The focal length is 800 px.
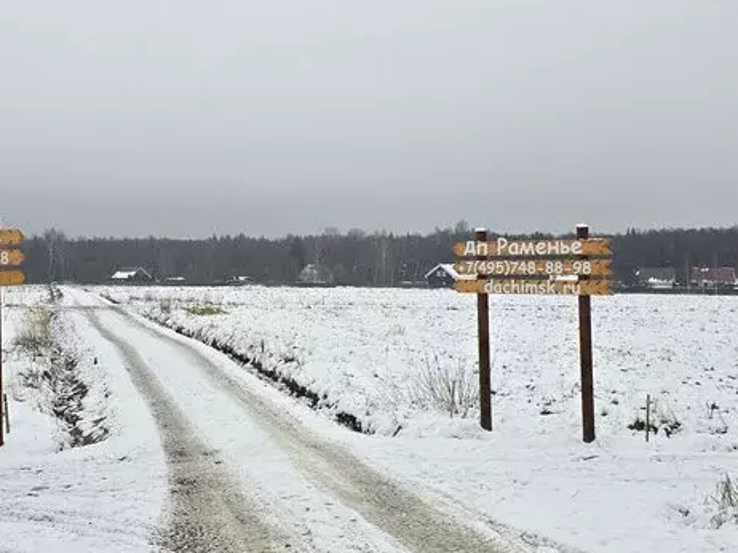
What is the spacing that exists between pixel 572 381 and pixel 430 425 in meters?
6.92

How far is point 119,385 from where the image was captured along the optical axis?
17.3 m

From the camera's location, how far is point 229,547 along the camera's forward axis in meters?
7.22

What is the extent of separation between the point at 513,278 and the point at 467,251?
850 millimetres

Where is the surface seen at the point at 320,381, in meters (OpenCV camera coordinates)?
(-1.11, 2.30, 17.31)

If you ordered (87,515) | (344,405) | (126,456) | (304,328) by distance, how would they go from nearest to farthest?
(87,515)
(126,456)
(344,405)
(304,328)

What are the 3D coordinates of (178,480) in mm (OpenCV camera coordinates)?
(-2382, 2532, 9710)

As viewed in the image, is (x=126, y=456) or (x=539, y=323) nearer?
(x=126, y=456)

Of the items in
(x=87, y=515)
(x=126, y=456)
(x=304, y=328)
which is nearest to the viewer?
(x=87, y=515)

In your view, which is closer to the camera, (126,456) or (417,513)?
(417,513)

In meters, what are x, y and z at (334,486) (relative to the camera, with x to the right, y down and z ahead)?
(-0.44, 2.49, 9.44)

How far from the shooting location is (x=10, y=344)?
26048mm

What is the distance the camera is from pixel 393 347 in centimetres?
2615

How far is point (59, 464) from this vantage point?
1060 centimetres

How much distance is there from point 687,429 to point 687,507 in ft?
15.3

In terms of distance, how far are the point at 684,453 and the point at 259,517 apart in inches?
245

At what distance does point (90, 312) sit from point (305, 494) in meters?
37.9

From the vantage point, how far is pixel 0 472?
10147 millimetres

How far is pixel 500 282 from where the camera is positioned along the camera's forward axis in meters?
13.0

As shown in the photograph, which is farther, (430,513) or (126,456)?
(126,456)

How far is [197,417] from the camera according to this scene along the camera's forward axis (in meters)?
13.9

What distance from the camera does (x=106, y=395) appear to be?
16.5 m

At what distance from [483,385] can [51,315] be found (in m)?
33.0
